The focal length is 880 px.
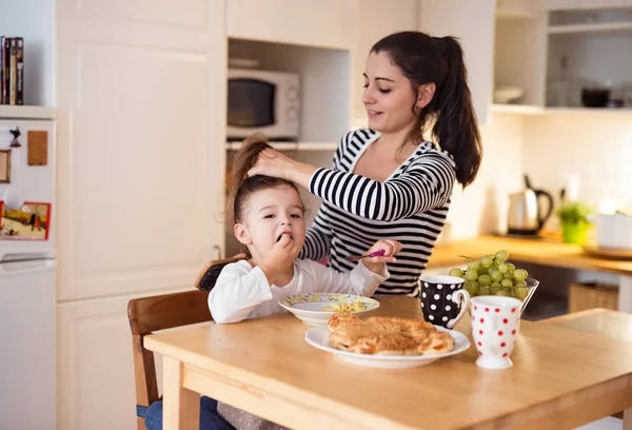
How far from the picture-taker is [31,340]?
272cm

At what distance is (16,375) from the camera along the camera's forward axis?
271 centimetres

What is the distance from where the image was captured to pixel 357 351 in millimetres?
1407

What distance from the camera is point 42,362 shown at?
2754 mm

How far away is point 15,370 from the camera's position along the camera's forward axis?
2.71 meters

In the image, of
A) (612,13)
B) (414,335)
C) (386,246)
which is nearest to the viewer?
(414,335)

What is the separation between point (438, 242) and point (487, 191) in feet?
1.75

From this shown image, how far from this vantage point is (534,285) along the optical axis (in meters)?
1.70

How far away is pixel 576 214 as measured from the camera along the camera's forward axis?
13.7 feet

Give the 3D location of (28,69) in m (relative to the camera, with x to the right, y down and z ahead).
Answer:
(-0.92, -0.47, 2.84)

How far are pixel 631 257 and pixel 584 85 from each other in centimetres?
85

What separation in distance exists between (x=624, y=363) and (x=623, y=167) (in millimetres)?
2905

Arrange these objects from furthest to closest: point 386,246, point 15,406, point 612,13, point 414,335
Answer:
point 612,13, point 15,406, point 386,246, point 414,335

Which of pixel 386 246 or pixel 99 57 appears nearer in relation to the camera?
pixel 386 246

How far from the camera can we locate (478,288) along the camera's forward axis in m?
1.68

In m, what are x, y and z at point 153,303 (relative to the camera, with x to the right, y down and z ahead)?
(-0.36, 0.19, 1.94)

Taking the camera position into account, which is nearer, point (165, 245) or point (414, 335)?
point (414, 335)

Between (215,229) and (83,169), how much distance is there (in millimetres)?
565

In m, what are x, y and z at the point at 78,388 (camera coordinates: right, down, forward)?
(-0.77, 0.56, 2.87)

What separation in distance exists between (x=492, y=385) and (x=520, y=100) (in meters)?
3.00

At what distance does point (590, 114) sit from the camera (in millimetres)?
3951

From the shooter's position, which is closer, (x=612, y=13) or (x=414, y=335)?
(x=414, y=335)

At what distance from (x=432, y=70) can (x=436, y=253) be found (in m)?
1.82
